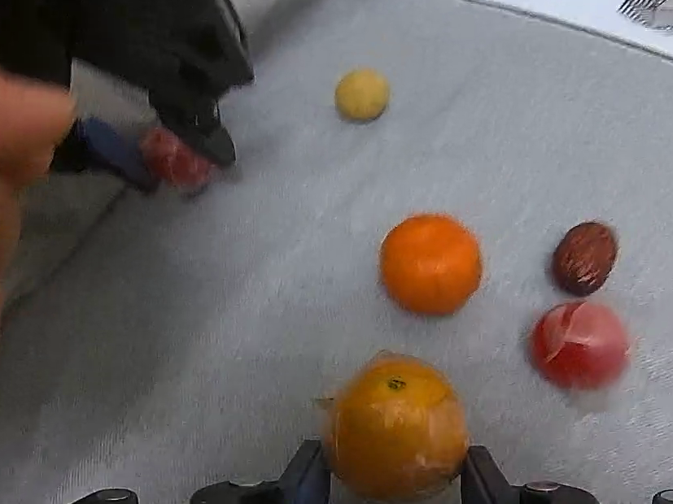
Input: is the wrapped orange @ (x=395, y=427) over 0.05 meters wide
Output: No
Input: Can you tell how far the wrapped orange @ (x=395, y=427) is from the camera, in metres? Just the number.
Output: 0.13
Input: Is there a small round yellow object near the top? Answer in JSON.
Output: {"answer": "yes"}
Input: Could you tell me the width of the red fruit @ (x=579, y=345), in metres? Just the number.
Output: 0.03
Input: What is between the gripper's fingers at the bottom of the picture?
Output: It is an orange citrus fruit that looks wrapped in clear plastic.
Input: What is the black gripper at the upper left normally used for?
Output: It is used for grasping and picking up objects.
